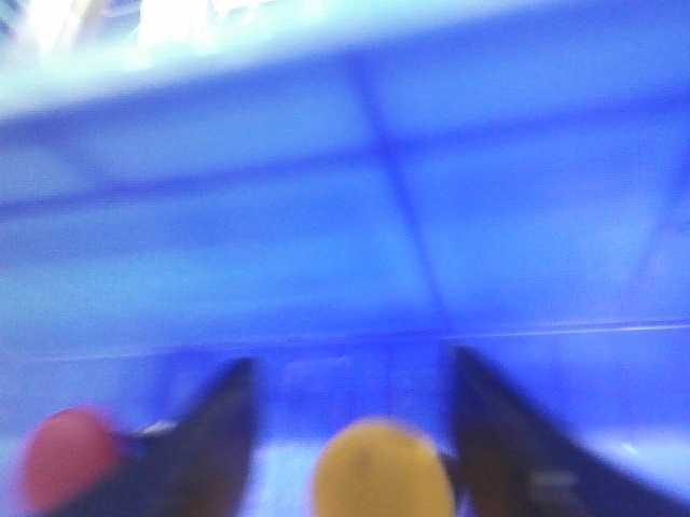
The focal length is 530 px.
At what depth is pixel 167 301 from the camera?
18.8cm

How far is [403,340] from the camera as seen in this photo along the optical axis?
213 mm

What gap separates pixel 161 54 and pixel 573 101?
7.3 cm

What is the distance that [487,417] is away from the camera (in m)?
0.085

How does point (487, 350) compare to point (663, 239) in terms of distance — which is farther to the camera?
point (487, 350)

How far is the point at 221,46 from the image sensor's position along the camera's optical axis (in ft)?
0.293

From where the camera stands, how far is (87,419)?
0.533 ft

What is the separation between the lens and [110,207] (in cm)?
13.1

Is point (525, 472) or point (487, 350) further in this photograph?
point (487, 350)

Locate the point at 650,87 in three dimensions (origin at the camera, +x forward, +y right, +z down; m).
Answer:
(0.091, 0.052, -0.027)

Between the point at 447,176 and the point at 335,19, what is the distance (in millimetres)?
44

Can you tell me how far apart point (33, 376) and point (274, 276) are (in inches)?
6.42

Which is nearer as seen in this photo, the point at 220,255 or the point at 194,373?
the point at 220,255

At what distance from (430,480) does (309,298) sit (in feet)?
0.240

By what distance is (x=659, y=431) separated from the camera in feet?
0.578

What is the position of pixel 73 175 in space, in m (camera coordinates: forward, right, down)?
(0.119, -0.062, -0.016)

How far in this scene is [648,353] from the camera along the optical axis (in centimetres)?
18.6

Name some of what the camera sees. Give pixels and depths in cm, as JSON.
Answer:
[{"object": "yellow button", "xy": [382, 474], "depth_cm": 12.9}, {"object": "red button", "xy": [64, 459], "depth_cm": 15.4}]
